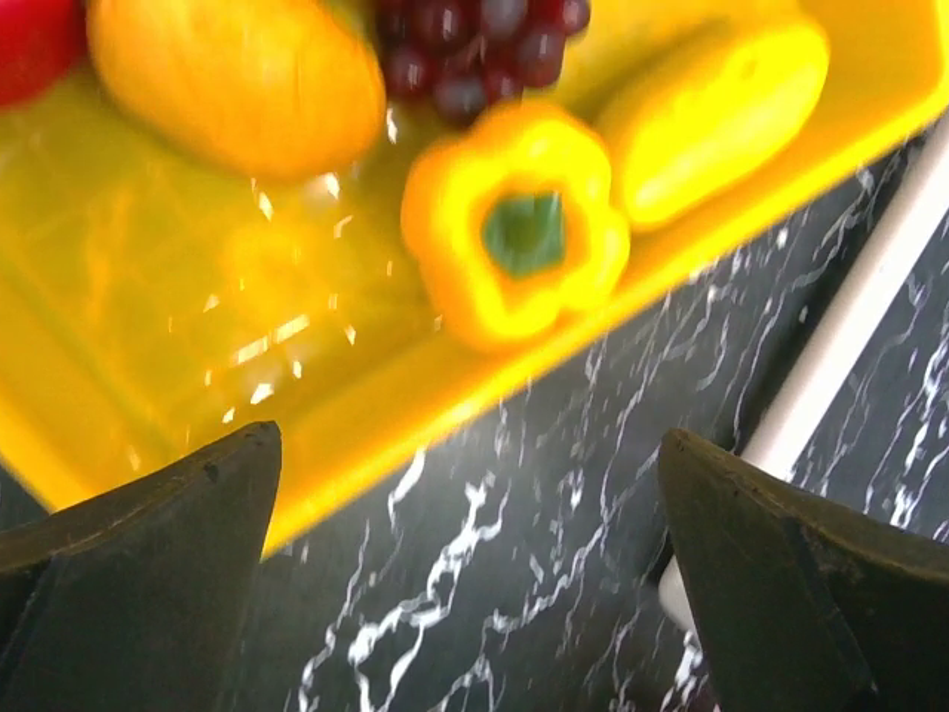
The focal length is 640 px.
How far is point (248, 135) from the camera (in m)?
0.186
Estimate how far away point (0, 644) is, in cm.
6.2
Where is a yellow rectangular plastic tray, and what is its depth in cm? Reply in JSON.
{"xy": [83, 373], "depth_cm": 23.5}
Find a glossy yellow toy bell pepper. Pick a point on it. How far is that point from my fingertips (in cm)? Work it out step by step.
Where the fingertips would meet: at (466, 438), depth ≈ 14.9 cm
Glossy yellow toy bell pepper: at (513, 223), depth ≈ 19.5 cm
Forward = object depth - fingertip depth = 19.5 - 14.9 = 4.6 cm
Right of the fingertips ≈ 1.4 cm
Down from the fingertips ≈ -6.0 cm
Straight-line distance = √(forward² + right² + down²) = √(4.6² + 1.4² + (-6.0)²) = 7.7 cm
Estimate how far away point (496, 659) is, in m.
0.355
